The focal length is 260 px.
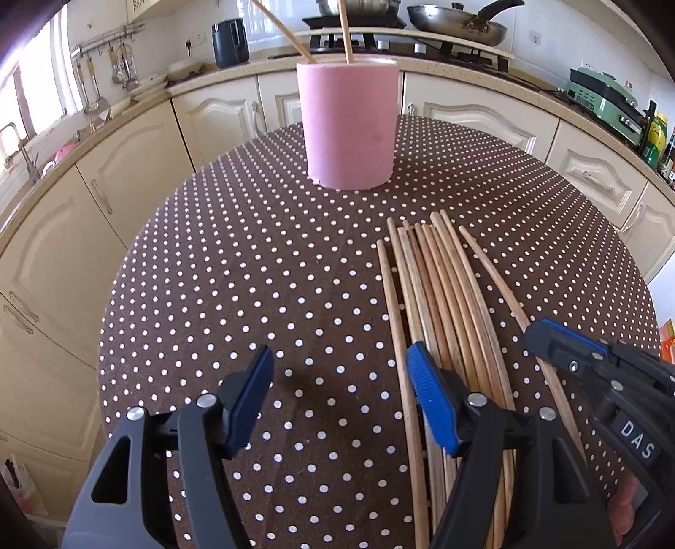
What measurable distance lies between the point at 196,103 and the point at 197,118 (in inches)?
2.43

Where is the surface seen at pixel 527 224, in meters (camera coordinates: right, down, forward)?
(0.173, -0.054, 0.189)

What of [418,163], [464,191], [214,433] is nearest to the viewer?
[214,433]

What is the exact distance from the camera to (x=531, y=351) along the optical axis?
0.398ft

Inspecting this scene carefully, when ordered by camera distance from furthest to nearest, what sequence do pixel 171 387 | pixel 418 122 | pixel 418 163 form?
pixel 418 122 > pixel 418 163 > pixel 171 387

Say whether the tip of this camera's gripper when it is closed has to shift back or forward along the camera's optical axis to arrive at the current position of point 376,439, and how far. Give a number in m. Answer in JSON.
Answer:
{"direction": "back", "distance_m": 0.026}

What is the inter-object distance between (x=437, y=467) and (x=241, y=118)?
919 millimetres

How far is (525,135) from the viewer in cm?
44.8

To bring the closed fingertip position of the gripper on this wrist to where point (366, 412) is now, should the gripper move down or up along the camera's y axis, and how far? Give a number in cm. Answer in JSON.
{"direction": "down", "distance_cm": 2.7}

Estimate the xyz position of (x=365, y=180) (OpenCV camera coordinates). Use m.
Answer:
(0.021, -0.088, 0.210)

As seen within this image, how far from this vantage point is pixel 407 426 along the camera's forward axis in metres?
0.105

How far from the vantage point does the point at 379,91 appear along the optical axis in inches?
5.86

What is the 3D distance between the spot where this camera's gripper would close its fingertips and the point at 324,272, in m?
0.054

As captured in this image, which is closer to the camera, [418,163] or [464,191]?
[464,191]

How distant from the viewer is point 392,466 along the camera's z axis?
3.79 inches

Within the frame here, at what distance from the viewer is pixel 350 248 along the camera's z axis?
17.5 centimetres

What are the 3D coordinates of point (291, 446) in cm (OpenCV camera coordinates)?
(-2.3, 7.7, 10.3)

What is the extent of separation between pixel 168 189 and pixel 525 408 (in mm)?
1125

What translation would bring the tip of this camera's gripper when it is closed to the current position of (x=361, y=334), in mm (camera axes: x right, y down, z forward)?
(12, -7, 7)

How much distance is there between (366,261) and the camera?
0.168 meters

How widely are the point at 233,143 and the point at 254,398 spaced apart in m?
0.928

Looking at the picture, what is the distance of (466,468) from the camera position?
4.8cm

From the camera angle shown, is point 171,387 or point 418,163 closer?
point 171,387

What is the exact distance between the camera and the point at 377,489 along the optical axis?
3.53 inches

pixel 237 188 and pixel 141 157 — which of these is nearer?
pixel 237 188

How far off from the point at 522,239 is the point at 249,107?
801 mm

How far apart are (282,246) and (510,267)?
16.8 cm
